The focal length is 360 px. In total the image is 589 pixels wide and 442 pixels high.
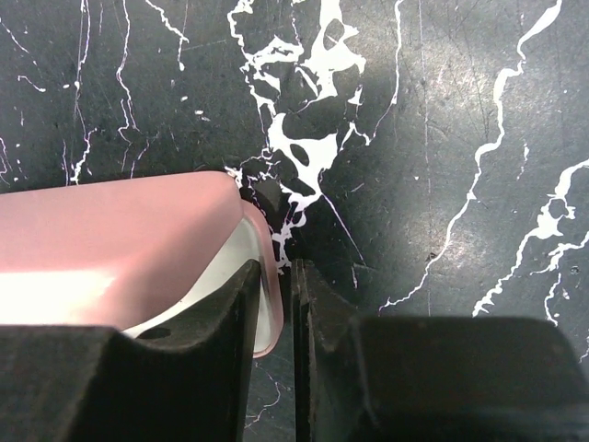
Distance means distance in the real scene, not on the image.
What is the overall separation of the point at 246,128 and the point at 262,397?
13.1 centimetres

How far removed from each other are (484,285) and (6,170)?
0.217 m

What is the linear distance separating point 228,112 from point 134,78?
41 millimetres

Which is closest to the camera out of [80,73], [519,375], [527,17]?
[519,375]

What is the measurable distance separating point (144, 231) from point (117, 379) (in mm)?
57

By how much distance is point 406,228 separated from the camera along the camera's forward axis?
14.0cm

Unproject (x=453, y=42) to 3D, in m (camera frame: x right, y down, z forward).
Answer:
(0.052, -0.059, 0.117)

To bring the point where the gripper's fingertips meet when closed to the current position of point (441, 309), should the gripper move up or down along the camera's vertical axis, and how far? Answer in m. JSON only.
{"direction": "down", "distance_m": 0.018}

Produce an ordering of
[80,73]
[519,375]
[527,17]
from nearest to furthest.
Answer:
[519,375] → [527,17] → [80,73]

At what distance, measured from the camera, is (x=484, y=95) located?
12.0cm

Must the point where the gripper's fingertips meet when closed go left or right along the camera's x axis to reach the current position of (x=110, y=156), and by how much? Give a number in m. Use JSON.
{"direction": "left", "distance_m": 0.071}

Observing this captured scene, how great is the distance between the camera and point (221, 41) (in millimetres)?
131

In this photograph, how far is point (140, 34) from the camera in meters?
0.136

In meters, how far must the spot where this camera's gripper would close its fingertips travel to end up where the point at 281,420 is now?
0.090

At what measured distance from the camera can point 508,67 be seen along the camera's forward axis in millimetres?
116

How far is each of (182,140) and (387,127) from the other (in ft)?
0.264

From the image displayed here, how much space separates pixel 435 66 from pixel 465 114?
1.9 centimetres

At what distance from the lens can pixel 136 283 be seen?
7.3cm

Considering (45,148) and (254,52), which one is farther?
(45,148)

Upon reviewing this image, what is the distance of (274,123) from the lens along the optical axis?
137 mm

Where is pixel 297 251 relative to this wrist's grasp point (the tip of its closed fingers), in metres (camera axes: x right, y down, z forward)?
(0.009, -0.005, 0.003)

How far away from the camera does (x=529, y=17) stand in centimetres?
11.1

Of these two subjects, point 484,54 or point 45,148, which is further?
point 45,148

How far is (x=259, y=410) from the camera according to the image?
7.27 inches

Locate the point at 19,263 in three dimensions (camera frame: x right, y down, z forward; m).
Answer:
(-0.059, 0.008, 0.077)

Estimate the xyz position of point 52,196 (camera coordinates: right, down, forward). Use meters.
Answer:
(-0.092, -0.011, 0.136)

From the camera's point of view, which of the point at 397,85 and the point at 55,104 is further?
the point at 55,104
